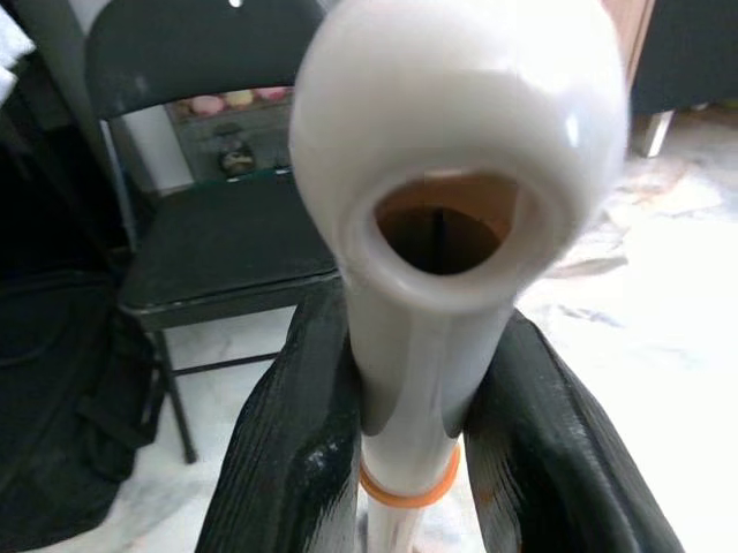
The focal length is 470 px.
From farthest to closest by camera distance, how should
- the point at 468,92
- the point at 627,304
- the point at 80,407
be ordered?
1. the point at 627,304
2. the point at 80,407
3. the point at 468,92

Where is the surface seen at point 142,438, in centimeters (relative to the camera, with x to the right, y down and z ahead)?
(-44.3, 31.6, 91.2)

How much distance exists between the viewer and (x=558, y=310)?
1.107 meters

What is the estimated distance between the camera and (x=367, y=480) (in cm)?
10.1

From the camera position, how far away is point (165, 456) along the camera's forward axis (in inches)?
36.66

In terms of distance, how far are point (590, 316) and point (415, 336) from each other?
1.143 metres

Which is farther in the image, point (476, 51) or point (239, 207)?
point (239, 207)

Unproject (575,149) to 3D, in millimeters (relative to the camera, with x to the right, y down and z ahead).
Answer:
(27, -17, 62)

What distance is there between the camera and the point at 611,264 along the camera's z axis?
120.4 centimetres

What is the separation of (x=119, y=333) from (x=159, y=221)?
0.251 meters

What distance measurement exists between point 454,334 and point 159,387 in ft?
3.511

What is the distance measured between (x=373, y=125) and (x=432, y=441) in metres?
0.054

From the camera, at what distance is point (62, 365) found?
2.717 feet

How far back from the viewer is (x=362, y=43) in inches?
2.48

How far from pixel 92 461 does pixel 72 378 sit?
0.485ft

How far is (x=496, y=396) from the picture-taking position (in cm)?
7.1

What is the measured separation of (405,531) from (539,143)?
0.331 feet

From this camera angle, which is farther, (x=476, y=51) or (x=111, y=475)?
(x=111, y=475)

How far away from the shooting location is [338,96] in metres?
0.064

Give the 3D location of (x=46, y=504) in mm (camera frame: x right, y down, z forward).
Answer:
(-534, 377, 779)

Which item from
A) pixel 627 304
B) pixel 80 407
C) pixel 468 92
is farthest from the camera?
pixel 627 304

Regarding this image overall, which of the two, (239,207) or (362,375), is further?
(239,207)

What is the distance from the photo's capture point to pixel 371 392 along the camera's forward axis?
7.3 centimetres
